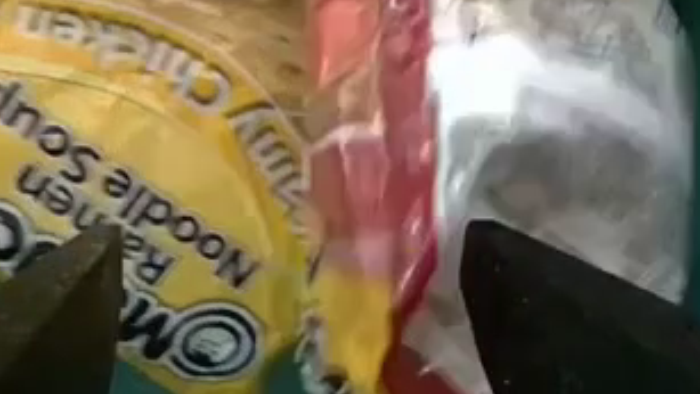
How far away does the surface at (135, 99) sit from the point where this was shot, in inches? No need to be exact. 5 inches
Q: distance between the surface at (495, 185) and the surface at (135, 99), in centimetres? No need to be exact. 7 centimetres
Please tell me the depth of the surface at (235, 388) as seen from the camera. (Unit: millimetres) 161 millimetres
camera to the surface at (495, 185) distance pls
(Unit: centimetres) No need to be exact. 11 centimetres
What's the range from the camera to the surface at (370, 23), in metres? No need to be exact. 0.12 metres
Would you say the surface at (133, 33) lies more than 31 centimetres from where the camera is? no
